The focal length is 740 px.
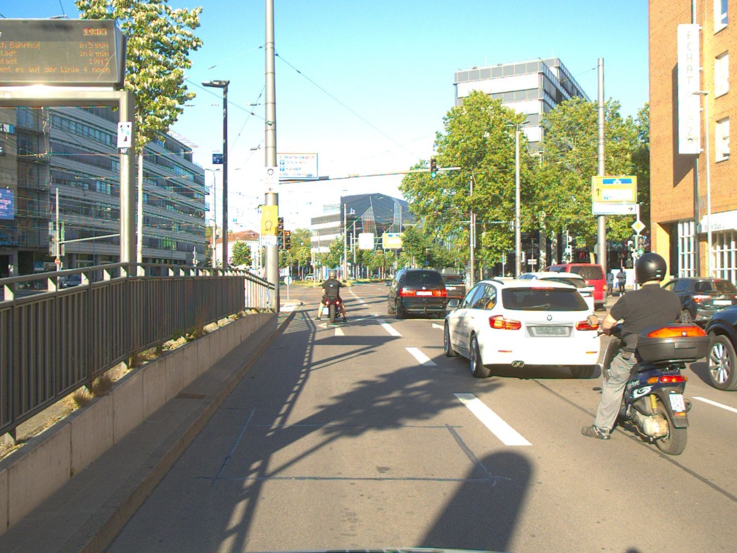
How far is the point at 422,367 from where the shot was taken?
495 inches

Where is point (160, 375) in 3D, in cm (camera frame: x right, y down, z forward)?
(-213, 97, 756)

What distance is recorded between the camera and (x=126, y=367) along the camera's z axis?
6879 mm

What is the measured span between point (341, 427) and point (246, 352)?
624cm

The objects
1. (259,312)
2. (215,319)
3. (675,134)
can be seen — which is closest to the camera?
(215,319)

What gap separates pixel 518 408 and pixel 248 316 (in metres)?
8.72

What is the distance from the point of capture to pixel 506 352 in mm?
10582

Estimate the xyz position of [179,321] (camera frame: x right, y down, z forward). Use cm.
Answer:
(-236, 53, 922)

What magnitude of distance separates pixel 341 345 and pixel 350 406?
7438 mm

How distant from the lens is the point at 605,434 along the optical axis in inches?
280

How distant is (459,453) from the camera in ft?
21.5

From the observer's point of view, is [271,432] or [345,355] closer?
[271,432]

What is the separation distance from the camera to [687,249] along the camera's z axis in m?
37.7

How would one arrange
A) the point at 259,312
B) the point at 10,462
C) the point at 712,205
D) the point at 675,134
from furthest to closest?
the point at 675,134 > the point at 712,205 > the point at 259,312 > the point at 10,462

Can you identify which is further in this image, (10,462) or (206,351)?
(206,351)

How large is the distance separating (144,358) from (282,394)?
265 centimetres

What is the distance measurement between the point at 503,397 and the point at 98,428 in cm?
560

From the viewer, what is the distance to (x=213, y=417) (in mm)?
7834

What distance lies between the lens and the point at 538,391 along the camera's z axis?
33.5 feet

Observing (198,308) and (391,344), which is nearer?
(198,308)

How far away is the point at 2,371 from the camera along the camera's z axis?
13.8ft

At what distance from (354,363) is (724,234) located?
26198mm

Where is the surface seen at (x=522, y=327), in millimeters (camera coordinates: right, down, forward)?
(2185, 693, 10637)
